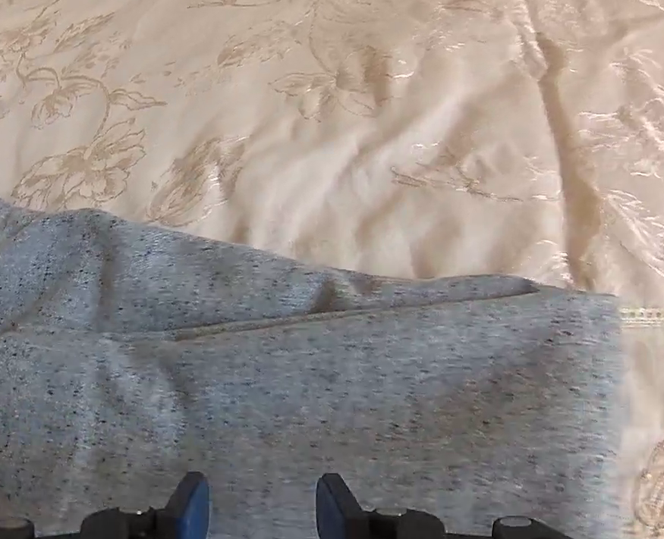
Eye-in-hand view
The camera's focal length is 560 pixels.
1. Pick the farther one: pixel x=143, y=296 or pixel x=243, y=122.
Pixel x=243, y=122
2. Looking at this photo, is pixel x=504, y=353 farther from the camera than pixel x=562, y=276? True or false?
False
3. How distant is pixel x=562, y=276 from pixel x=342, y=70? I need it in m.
~0.182 meters
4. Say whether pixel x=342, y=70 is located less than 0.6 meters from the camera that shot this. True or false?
True
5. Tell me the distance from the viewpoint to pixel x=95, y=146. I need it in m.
~0.332 meters
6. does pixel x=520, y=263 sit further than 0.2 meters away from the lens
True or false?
True
